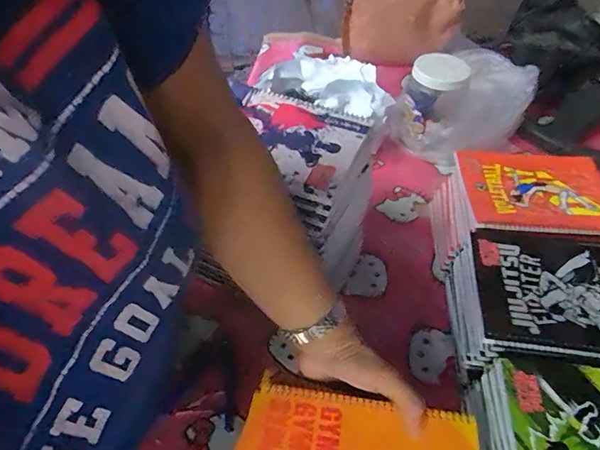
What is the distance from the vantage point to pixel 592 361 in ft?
1.415

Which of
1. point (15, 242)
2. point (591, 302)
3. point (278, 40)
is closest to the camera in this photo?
point (15, 242)

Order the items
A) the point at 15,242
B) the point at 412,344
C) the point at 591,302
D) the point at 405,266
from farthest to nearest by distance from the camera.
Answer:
the point at 405,266 > the point at 412,344 > the point at 591,302 > the point at 15,242

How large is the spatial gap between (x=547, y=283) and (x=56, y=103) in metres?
0.504

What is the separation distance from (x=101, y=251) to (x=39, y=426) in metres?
0.079

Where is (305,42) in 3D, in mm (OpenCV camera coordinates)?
(15, -441, 1076)

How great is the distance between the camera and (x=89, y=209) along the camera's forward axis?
0.190m

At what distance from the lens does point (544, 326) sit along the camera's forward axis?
0.457 metres

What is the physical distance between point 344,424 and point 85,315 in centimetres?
27.1

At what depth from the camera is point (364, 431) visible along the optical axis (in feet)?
1.284

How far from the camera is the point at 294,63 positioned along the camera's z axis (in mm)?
902

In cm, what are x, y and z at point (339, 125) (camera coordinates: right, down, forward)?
(4.6, -11.4, 50.6)

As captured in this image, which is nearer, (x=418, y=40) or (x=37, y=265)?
(x=37, y=265)

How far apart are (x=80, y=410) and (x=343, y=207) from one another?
345mm

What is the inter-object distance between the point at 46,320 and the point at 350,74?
2.451ft

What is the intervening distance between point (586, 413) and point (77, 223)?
448 mm

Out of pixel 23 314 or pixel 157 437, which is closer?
pixel 23 314

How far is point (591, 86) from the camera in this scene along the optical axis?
88.0cm

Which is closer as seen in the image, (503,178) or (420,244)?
(503,178)

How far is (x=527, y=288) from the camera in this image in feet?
1.601

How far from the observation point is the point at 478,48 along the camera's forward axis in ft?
2.986

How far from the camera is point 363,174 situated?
1.712 feet

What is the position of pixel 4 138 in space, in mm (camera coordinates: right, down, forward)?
(-101, -30, 156)
